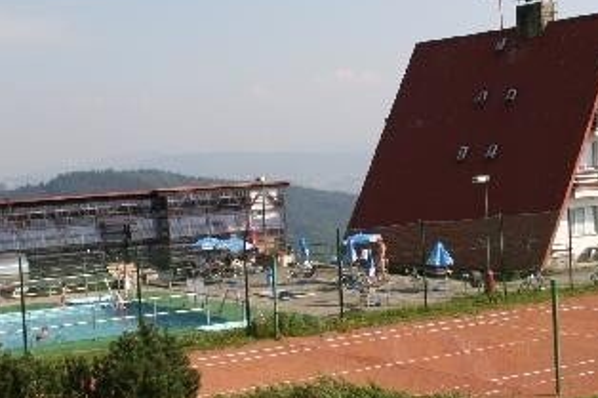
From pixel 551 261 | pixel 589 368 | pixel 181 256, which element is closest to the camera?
pixel 589 368

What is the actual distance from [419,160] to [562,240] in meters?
7.80

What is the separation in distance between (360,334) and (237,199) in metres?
22.2

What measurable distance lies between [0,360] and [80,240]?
1095 inches

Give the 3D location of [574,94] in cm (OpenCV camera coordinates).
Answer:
(983, -374, 3842)

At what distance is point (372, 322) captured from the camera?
1058 inches

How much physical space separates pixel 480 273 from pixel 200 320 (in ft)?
35.0

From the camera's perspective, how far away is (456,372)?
20611mm

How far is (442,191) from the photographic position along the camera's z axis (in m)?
41.3

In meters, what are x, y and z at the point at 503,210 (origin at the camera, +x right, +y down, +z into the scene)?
(7.26, 0.40, 38.27)

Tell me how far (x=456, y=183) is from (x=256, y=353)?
1899cm

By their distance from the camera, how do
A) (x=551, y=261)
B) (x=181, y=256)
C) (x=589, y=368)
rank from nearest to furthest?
(x=589, y=368) → (x=551, y=261) → (x=181, y=256)

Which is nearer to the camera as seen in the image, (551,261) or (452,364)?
(452,364)

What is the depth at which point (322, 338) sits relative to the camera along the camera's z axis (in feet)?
82.8

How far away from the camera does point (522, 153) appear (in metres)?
38.9

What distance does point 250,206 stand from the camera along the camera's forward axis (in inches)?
1873

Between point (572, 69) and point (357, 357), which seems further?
point (572, 69)

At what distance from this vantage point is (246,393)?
58.8ft

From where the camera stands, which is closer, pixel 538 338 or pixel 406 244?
pixel 538 338

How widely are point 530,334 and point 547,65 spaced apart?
59.7ft

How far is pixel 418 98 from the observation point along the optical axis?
45.5 meters

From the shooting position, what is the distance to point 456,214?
40.0 meters

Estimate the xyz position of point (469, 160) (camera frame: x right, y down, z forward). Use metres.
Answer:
(6.46, -1.44, 40.89)
